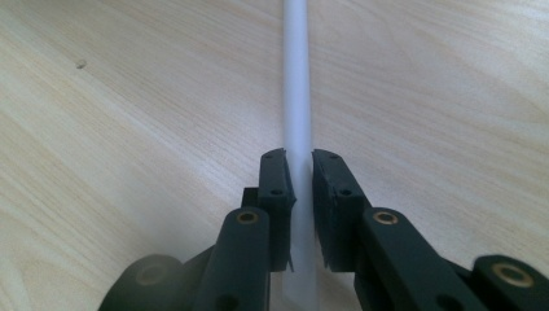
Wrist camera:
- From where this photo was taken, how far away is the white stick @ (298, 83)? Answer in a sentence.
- The white stick @ (298, 83) sits 13 centimeters from the camera.
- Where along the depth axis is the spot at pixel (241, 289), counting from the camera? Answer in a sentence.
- From where the picture was taken, the spot at pixel (241, 289) is about 5 centimeters away.
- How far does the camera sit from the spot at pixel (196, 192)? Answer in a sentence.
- Looking through the camera, the spot at pixel (196, 192) is about 12 centimeters away.
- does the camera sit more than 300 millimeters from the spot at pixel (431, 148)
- No
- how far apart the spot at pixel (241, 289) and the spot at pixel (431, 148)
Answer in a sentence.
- In the real scene, the spot at pixel (241, 289) and the spot at pixel (431, 148) are separated by 11 centimeters, point to point.
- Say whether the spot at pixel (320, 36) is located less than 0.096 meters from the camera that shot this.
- No
